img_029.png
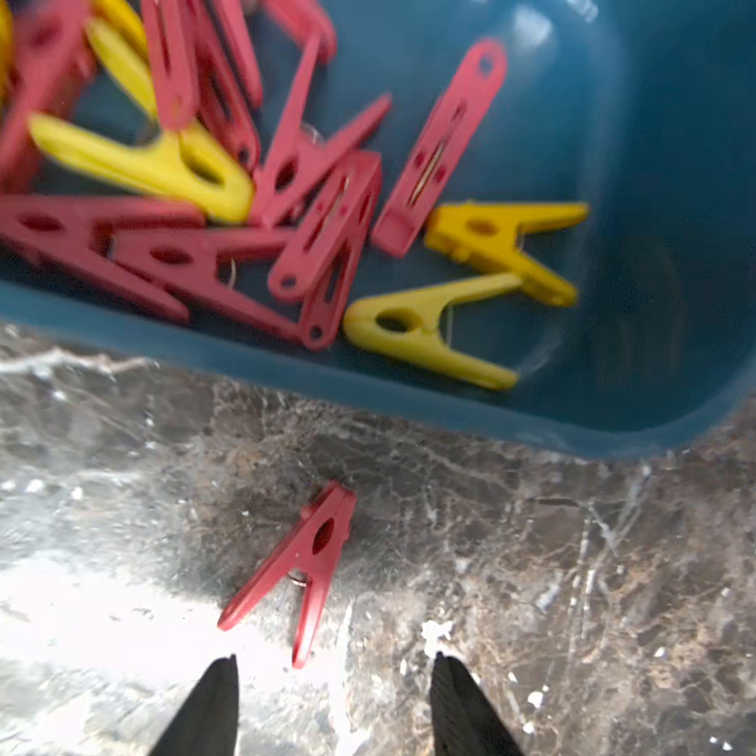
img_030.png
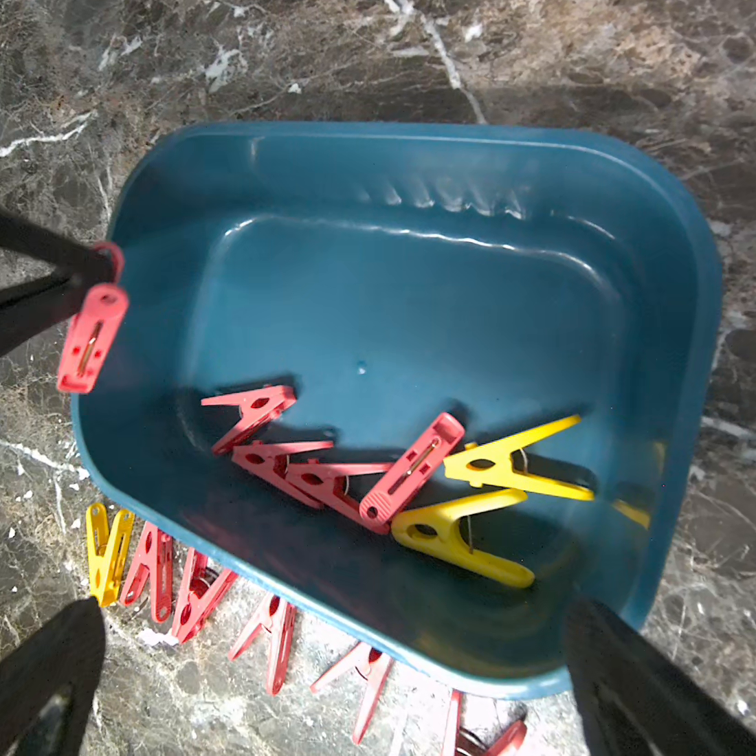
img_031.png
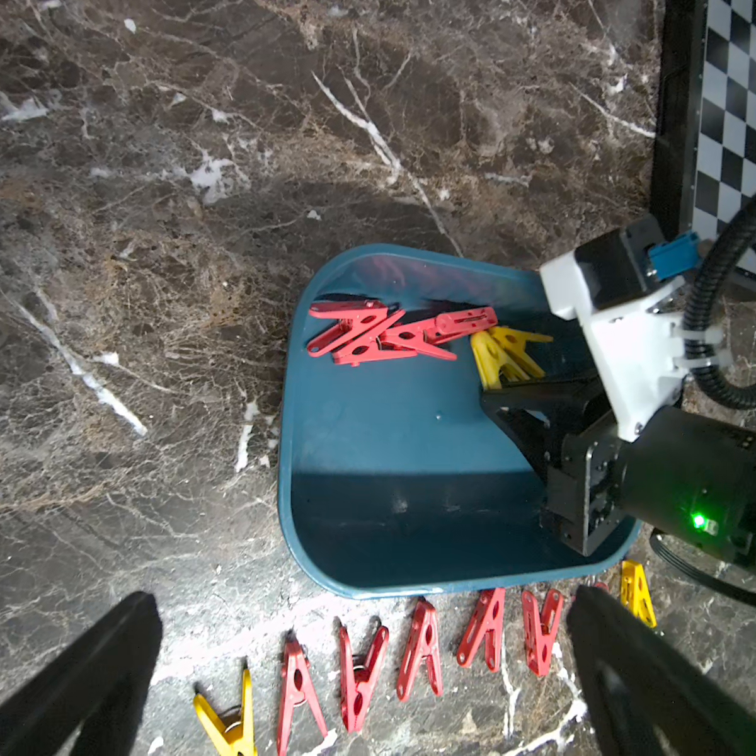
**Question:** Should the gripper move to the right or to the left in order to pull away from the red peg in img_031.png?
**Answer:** right

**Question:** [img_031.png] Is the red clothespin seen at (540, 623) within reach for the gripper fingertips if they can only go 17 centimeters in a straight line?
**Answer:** No.

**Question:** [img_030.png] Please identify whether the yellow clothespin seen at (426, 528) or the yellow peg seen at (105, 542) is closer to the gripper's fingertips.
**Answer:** yellow clothespin

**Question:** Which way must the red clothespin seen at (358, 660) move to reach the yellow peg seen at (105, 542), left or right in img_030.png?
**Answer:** left

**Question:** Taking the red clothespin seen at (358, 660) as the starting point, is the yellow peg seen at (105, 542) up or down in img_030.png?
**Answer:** up

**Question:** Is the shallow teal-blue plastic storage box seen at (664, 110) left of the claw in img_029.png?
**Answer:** No.

